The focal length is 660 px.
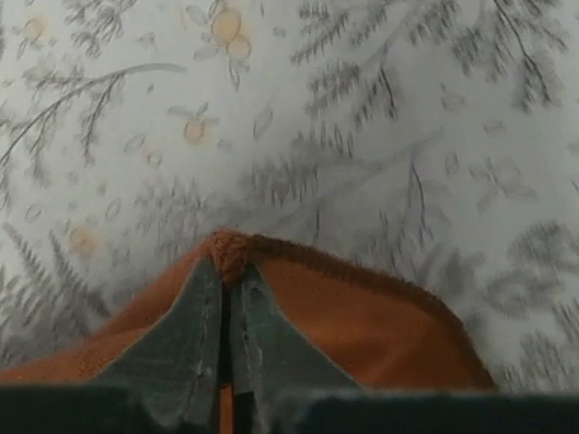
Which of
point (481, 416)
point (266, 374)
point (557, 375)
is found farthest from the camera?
point (557, 375)

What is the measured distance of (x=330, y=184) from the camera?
9.54 inches

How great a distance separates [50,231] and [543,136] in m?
0.209

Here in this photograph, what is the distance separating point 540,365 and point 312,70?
5.05 inches

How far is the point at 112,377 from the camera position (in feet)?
0.271

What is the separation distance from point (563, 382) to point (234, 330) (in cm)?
16.2

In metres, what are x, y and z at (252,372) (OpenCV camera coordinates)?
(-0.005, 0.020, 0.086)

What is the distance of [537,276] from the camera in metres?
0.224

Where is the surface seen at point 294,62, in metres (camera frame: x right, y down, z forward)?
(0.001, -0.056, 0.237)

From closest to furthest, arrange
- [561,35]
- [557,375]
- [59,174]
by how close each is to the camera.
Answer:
[561,35] < [557,375] < [59,174]

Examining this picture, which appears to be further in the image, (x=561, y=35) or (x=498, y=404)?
(x=561, y=35)

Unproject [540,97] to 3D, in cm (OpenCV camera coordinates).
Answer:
(7.9, -3.8, 21.3)

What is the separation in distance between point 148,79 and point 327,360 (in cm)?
19.5

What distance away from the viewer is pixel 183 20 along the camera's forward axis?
0.817ft

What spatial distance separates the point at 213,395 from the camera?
0.076 metres

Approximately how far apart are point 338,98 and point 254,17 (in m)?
0.044

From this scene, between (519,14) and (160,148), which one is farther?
(160,148)

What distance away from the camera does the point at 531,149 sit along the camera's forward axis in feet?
0.711

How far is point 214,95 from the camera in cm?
25.1

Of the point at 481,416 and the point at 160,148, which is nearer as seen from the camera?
the point at 481,416

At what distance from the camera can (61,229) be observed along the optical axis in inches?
11.43

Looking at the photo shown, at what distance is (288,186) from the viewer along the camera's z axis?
0.248 m

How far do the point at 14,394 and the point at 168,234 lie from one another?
0.240 m
